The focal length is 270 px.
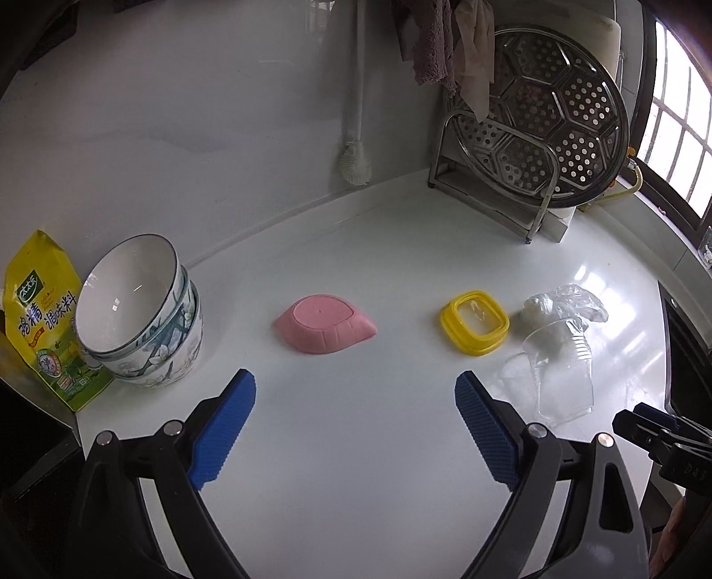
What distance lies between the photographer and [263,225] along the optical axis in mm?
304

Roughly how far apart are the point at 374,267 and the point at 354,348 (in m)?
0.113

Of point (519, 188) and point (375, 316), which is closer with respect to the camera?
point (375, 316)

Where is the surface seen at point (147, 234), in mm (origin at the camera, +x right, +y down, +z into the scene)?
(-187, -58, 188)

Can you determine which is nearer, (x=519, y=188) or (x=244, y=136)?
(x=244, y=136)

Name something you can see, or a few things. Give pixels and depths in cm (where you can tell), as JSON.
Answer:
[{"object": "cup", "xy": [556, 374], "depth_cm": 23.2}, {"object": "perforated steamer plate", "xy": [556, 124], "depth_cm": 25.6}, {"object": "yellow lid", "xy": [475, 321], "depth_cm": 27.5}, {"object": "overturned pink dish", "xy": [325, 329], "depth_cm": 23.8}, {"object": "yellow seasoning packet", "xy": [40, 311]}, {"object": "white brush", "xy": [356, 160], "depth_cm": 32.3}]

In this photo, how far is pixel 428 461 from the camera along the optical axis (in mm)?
184

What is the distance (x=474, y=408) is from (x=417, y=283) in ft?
0.751

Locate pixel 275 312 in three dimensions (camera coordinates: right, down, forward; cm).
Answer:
(-8.3, 1.5, 27.5)

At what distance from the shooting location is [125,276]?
0.181 metres

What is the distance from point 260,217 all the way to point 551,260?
43.7cm

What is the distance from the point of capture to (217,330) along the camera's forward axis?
0.839 feet

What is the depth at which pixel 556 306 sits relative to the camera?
0.249m

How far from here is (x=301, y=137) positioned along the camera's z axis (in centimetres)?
26.6

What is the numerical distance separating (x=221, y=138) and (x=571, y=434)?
45.3cm

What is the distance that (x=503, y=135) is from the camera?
0.327m

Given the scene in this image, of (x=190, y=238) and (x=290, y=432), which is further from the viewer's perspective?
(x=190, y=238)

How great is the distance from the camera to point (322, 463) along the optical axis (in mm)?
182
